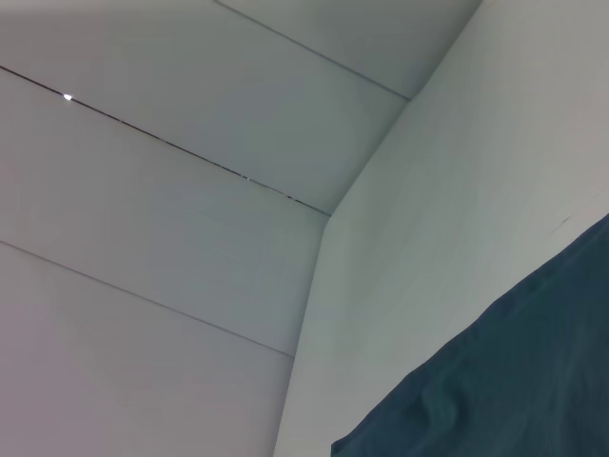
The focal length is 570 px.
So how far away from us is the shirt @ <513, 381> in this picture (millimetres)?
433mm

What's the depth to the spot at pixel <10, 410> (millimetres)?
892mm

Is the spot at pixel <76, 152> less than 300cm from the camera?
Yes

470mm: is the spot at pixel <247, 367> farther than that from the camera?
Yes

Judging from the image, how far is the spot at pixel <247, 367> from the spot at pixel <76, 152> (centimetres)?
57.9cm

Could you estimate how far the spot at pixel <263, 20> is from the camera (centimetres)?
105.1cm

